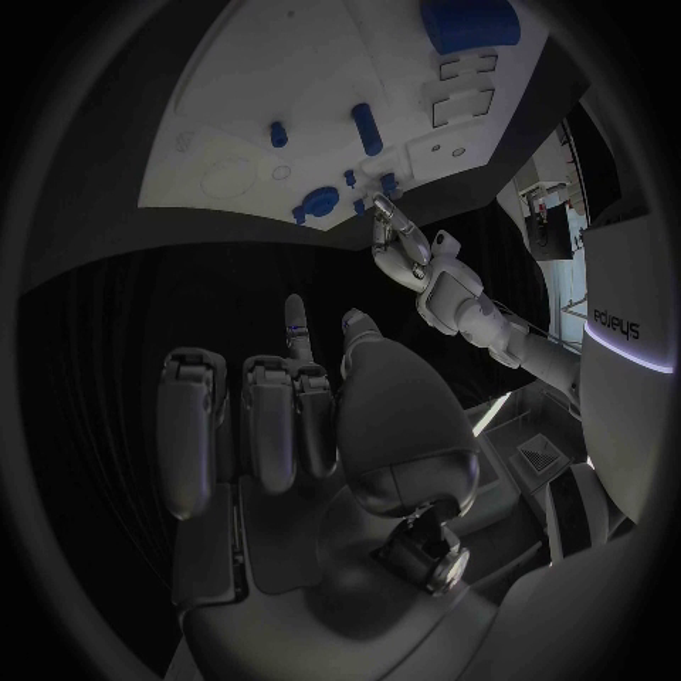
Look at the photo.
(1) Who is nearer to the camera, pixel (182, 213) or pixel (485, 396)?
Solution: Pixel (182, 213)
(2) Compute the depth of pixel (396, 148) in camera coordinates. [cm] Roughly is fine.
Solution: 20 cm
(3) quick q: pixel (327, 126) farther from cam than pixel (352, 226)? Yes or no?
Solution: No
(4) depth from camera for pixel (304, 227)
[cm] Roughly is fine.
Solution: 40 cm
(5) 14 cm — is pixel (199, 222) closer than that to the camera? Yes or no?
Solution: No
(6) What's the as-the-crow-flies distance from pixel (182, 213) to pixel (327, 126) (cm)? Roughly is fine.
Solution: 19 cm
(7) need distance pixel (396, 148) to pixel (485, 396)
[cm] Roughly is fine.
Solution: 146 cm
